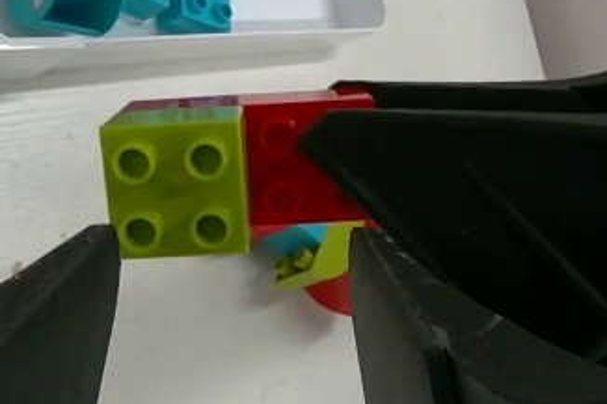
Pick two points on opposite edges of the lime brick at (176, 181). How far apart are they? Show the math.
Actual size ≈ 3.0 cm
Edges: (107, 186), (245, 177)
Size in pixels = √((245 - 107)² + (186 - 177)²) = 138 px
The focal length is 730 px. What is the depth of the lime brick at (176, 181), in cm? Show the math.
Distance from the camera = focal length · actual size / size in pixels = 730 · 3.0 / 138 = 15.9 cm
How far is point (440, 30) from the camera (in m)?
0.563
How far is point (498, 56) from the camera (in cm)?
63.1
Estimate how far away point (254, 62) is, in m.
0.400
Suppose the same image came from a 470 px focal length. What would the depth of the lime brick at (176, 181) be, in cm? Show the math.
Distance from the camera = focal length · actual size / size in pixels = 470 · 3.0 / 138 = 10.2 cm
